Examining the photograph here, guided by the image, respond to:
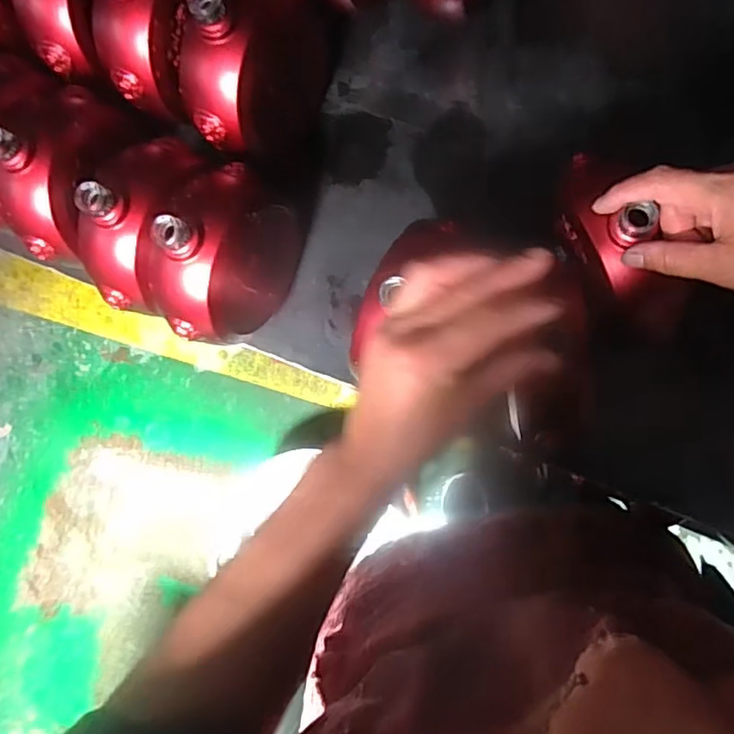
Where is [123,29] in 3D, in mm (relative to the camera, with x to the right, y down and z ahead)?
(-184, -259, 480)

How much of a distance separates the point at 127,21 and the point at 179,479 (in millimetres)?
1174

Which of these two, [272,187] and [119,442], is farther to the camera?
[119,442]

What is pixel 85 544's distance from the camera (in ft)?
5.030

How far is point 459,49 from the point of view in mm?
536

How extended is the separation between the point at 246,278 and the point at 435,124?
0.225m

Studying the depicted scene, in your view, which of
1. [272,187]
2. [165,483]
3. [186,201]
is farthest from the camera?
[165,483]

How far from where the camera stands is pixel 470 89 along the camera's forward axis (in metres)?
0.532

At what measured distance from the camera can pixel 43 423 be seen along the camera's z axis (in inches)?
61.26

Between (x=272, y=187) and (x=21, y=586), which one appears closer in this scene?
(x=272, y=187)

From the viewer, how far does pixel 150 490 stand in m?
1.497

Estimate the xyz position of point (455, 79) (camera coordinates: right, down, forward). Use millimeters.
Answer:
(82, -261, 536)

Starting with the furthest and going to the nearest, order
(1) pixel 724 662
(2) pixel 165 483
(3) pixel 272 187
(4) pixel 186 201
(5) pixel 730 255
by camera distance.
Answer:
1. (2) pixel 165 483
2. (3) pixel 272 187
3. (4) pixel 186 201
4. (5) pixel 730 255
5. (1) pixel 724 662

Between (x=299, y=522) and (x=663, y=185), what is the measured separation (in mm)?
280

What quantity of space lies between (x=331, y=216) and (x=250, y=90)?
0.132 m

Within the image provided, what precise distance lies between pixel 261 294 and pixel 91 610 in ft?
4.574

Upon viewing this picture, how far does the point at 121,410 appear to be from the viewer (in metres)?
1.541

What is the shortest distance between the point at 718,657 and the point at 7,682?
184.1 centimetres

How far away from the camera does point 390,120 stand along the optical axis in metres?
0.547

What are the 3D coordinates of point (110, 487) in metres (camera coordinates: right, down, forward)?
(-0.618, 0.293, 1.526)

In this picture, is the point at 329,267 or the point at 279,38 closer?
the point at 279,38

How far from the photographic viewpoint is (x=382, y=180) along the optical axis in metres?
0.551

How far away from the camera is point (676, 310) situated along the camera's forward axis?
40.7 cm
